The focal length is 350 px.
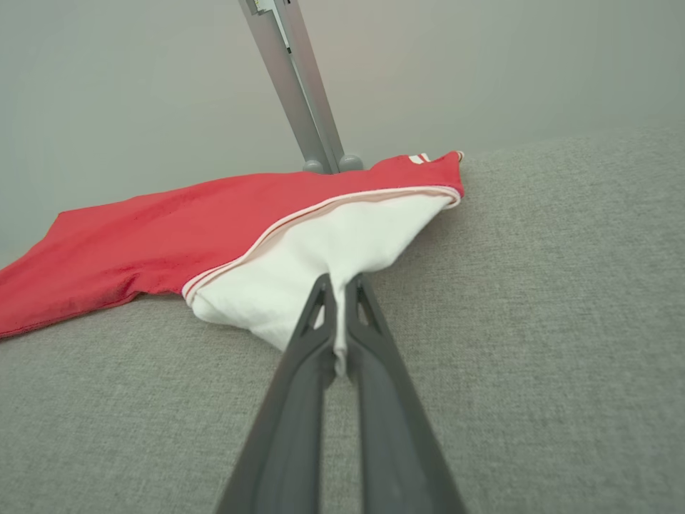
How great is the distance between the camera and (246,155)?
24.93 inches

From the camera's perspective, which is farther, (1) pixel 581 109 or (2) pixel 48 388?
(1) pixel 581 109

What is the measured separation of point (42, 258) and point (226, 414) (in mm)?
260

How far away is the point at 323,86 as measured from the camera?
52.3 cm

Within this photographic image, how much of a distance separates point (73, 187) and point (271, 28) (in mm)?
573

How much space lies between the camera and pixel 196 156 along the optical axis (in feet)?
2.116

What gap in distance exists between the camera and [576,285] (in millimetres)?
156

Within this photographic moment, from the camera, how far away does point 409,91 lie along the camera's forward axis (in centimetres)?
51.1

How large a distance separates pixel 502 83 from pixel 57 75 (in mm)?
715

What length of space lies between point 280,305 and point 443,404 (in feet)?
0.243

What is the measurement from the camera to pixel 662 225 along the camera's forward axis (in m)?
0.168

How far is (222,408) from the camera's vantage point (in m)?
0.154

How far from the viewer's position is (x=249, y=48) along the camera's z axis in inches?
19.97

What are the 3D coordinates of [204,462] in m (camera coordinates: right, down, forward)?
(-0.056, 0.083, 0.139)

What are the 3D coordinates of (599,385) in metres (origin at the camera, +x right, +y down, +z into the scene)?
(0.090, 0.045, 0.124)

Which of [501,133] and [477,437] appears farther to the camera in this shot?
[501,133]

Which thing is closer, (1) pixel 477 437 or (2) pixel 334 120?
(1) pixel 477 437

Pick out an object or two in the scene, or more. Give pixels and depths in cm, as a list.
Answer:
- grey metal post (293, 87): 54.0 cm
